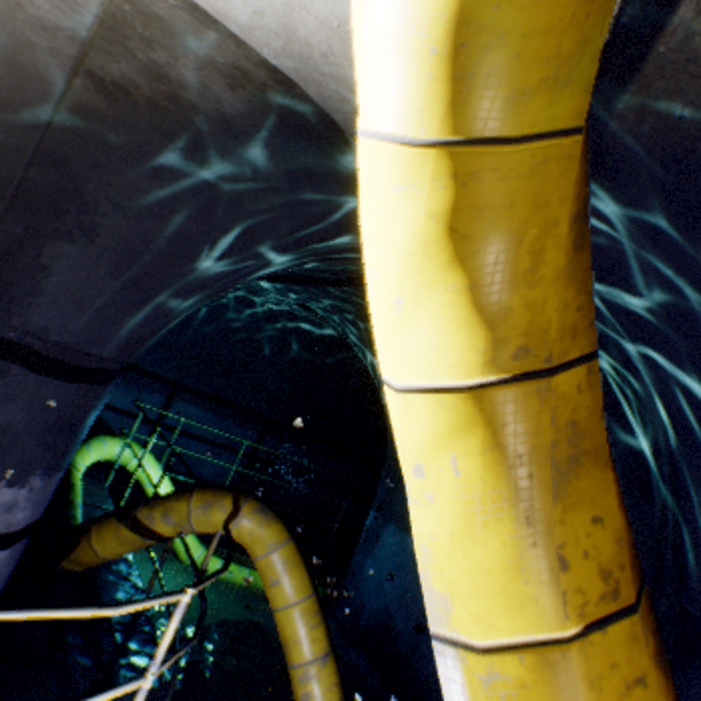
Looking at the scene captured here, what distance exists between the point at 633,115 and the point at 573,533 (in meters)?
1.51

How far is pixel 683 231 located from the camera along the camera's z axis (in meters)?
2.32

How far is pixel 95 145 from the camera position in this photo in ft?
11.0

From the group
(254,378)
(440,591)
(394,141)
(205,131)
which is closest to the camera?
(394,141)

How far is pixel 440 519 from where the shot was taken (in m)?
1.15

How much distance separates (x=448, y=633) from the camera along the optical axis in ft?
3.86

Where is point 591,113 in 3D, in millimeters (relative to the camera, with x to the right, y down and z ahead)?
(842, -825, 2128)

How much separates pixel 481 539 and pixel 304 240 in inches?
142

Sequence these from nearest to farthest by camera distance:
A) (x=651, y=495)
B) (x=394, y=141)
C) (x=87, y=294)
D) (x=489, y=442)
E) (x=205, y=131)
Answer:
(x=394, y=141)
(x=489, y=442)
(x=205, y=131)
(x=87, y=294)
(x=651, y=495)

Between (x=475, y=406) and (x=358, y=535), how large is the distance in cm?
1417

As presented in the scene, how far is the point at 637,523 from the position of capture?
4852 mm

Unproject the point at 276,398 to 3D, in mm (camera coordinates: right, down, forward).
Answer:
(-1498, 978, 13742)

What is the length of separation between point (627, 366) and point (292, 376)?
9.95 m

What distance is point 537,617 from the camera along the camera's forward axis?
3.50 ft

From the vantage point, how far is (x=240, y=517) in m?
5.81

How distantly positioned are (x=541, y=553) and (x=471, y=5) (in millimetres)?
853

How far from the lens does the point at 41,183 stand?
3478 millimetres

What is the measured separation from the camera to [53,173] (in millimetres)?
3450

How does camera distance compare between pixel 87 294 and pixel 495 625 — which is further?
pixel 87 294

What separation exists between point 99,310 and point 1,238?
72 centimetres

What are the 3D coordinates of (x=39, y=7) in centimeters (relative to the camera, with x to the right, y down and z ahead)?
(-131, -147, 278)

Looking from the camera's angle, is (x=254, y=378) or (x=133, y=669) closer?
(x=133, y=669)

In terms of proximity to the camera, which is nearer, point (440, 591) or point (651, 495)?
point (440, 591)
